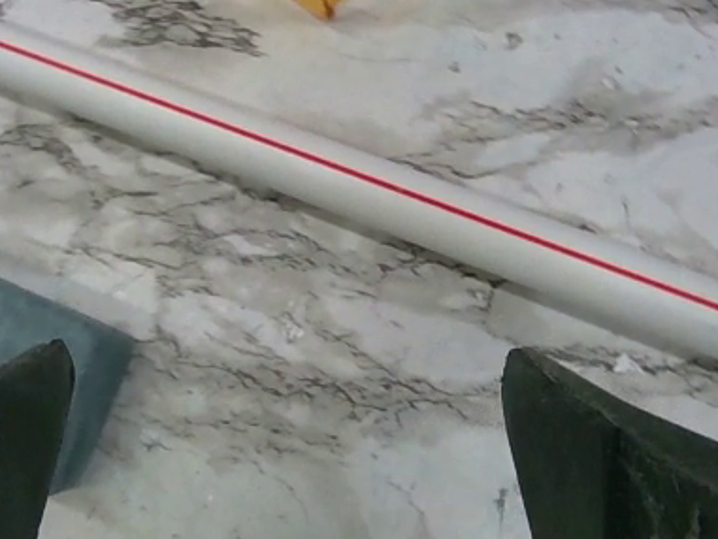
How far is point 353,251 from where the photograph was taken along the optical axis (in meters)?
0.288

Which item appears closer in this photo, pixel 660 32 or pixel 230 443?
pixel 230 443

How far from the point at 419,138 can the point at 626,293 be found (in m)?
0.099

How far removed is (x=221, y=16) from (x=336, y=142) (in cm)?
8.9

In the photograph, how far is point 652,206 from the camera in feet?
0.928

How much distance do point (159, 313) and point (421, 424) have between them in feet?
0.362

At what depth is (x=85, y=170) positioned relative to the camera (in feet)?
0.998

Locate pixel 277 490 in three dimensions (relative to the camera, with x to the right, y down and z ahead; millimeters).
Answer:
(-30, 82, 271)

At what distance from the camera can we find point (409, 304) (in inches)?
11.10

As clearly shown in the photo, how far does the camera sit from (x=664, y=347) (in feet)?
0.892

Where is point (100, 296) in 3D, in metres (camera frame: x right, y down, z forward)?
(-0.104, 0.011, 0.292)

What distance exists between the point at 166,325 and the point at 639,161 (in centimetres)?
19.3

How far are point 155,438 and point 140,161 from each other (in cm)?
11.3

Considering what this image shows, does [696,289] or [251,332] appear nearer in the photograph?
[696,289]

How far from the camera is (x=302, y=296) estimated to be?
0.286m

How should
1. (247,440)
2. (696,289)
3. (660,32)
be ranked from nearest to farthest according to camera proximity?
(696,289)
(247,440)
(660,32)

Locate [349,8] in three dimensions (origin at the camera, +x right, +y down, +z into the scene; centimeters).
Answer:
(-0.4, -10.9, 31.0)

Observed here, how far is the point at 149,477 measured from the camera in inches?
10.86

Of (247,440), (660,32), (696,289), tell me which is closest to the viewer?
(696,289)

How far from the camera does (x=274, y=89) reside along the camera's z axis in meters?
0.305

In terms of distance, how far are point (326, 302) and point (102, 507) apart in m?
0.116

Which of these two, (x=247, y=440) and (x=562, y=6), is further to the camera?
(x=562, y=6)

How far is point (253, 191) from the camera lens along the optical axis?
0.297m
